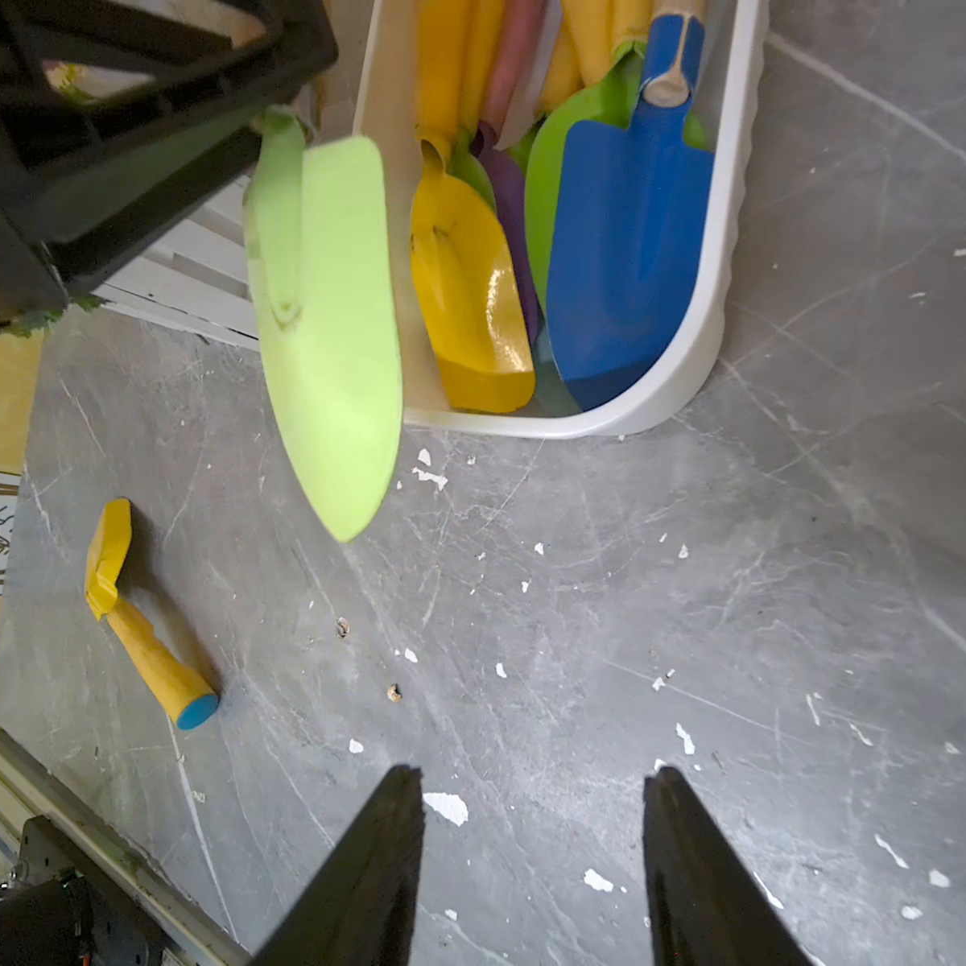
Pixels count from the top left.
In this image, how far are the gripper's fingertips from the blade in centimeters?
Answer: 11 centimeters
Up or down relative to the camera picture to get the arm pointing at the box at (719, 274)?
Answer: up
Before grasping the box, does the gripper need to go left?
Answer: nope
